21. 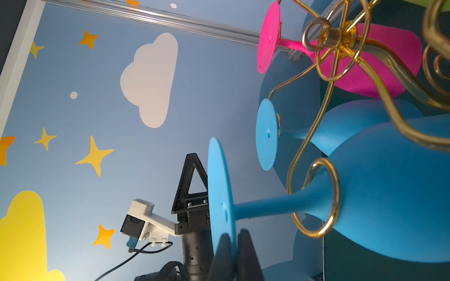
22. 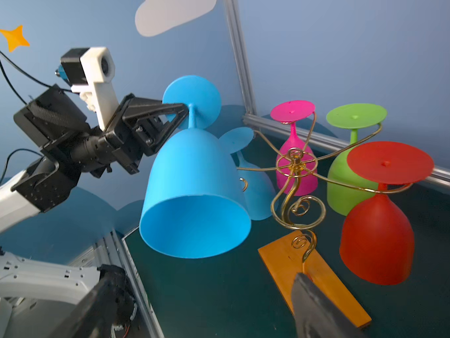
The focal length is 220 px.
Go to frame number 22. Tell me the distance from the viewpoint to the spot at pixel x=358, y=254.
33.8cm
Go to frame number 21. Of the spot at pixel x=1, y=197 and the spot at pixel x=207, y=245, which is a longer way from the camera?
The spot at pixel x=1, y=197
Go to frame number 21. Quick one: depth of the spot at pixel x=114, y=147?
65.9cm
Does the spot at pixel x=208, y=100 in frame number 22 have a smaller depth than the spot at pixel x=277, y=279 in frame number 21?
Yep
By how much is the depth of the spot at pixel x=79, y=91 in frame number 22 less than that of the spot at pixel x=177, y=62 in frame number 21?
47.1cm
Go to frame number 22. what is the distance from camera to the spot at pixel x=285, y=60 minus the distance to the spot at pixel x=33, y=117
49.0cm
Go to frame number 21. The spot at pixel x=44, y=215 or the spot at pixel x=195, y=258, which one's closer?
The spot at pixel x=195, y=258
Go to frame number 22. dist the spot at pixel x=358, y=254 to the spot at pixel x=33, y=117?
47.2cm
